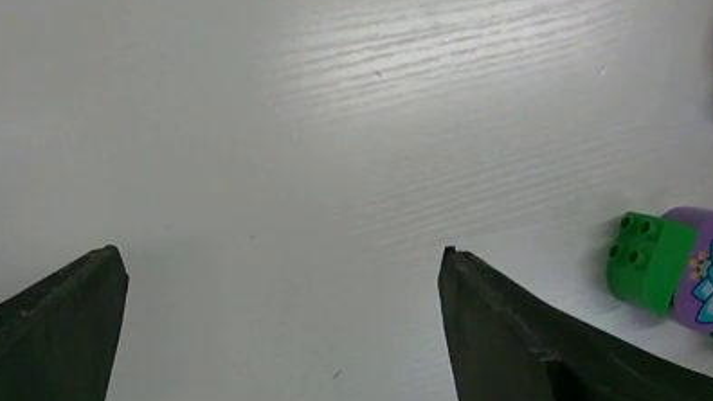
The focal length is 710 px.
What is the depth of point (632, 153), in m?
0.376
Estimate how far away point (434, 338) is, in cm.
36.3
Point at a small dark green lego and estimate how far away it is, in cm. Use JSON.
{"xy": [650, 254], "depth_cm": 35.0}
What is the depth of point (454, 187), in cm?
36.0
